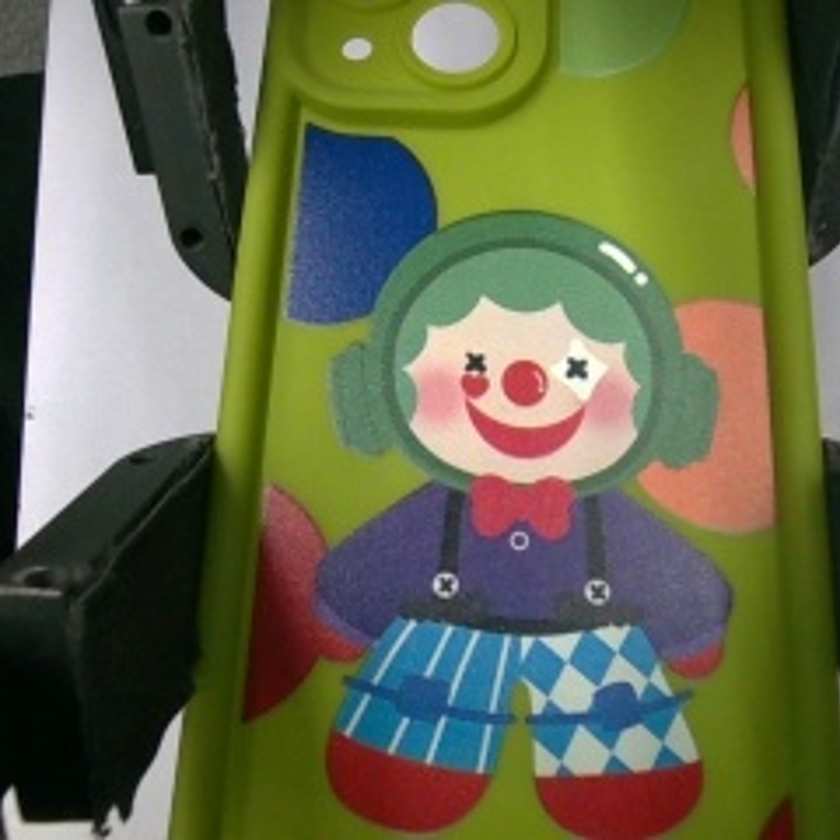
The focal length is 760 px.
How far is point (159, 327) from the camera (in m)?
0.216
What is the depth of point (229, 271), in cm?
11.6
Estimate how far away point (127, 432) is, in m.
0.208
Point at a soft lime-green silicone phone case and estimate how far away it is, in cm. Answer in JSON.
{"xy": [519, 656], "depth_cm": 7.8}
